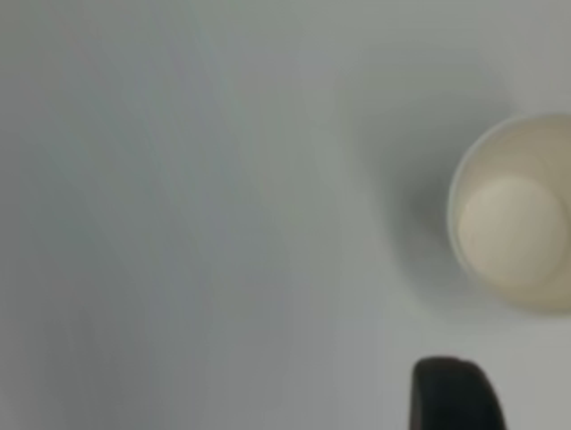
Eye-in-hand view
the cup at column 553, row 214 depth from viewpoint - 58 centimeters
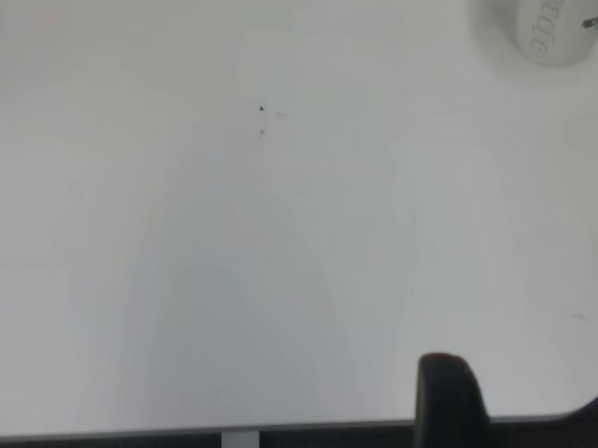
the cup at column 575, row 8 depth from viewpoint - 50 centimeters
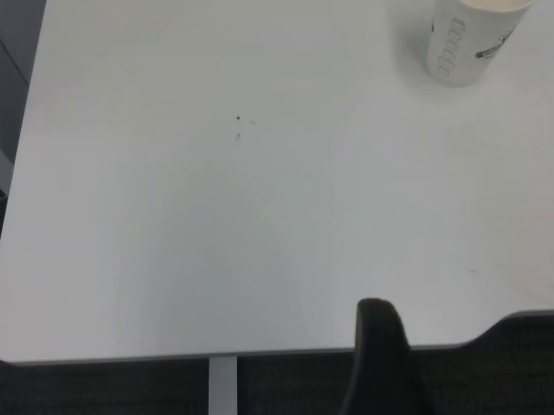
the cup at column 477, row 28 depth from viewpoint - 48 centimeters
